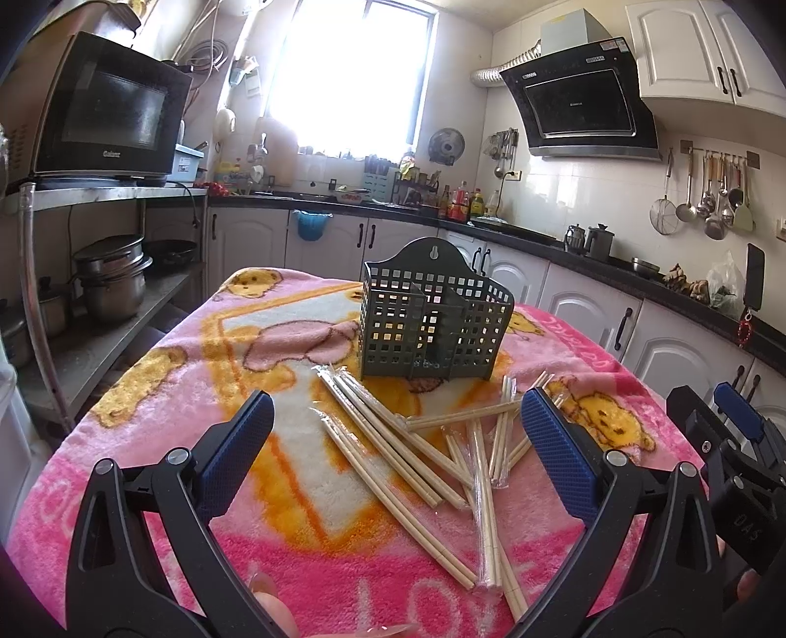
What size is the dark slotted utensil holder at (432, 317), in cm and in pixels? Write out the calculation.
True span ≈ 17.6 cm
Opposite edges: (435, 377), (438, 238)
Span in the image = √((438 - 435)² + (377 - 238)²) = 139 px
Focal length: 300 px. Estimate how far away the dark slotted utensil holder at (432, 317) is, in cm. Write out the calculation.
Distance from the camera = focal length × true span / span in the image = 300 × 17.6 / 139 = 38.0 cm
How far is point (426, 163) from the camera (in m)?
2.019
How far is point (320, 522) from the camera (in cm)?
16.2
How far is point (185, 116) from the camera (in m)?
1.125
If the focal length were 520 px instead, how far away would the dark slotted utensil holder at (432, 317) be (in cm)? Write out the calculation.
Distance from the camera = focal length × true span / span in the image = 520 × 17.6 / 139 = 65.8 cm
